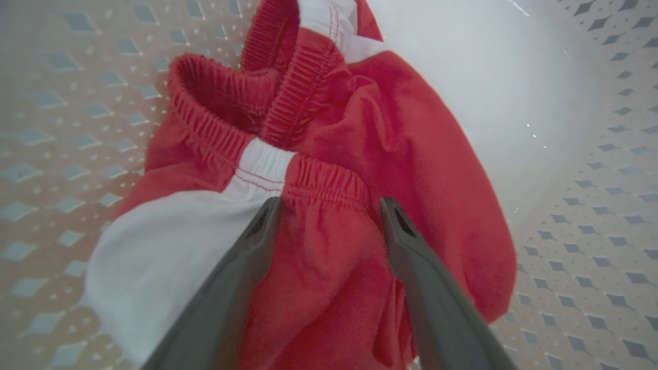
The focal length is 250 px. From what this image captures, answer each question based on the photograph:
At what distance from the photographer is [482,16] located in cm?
16.3

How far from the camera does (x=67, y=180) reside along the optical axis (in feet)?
0.289

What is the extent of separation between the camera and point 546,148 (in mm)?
160

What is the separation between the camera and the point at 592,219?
0.408 ft

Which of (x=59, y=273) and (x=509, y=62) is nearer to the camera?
(x=59, y=273)

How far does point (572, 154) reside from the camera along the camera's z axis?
0.148 metres

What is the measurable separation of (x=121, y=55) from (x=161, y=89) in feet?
0.078

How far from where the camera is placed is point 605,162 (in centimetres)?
12.9

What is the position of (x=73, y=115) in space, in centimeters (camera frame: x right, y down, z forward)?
(-9.3, -2.8, 8.4)

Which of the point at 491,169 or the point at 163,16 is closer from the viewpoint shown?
the point at 163,16

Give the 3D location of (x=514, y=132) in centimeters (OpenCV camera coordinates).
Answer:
(13.0, -4.3, 17.1)

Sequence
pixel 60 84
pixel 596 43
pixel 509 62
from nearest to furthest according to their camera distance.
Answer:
pixel 60 84 < pixel 596 43 < pixel 509 62

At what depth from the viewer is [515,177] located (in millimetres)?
169

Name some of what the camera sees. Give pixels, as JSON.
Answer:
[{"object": "red garment", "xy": [411, 154]}]

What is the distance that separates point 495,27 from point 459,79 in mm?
39

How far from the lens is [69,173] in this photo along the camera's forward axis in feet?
0.290

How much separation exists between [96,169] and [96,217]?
2.0cm

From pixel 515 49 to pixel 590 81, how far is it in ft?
0.160
